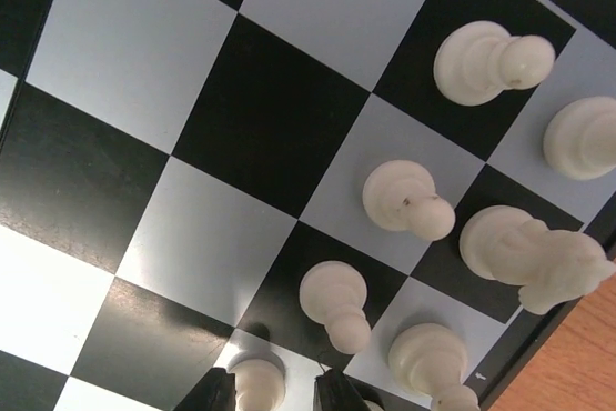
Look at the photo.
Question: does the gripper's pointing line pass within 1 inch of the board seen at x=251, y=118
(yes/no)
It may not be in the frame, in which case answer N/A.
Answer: No

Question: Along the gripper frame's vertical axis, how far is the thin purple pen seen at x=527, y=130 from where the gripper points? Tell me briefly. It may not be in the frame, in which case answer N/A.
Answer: N/A

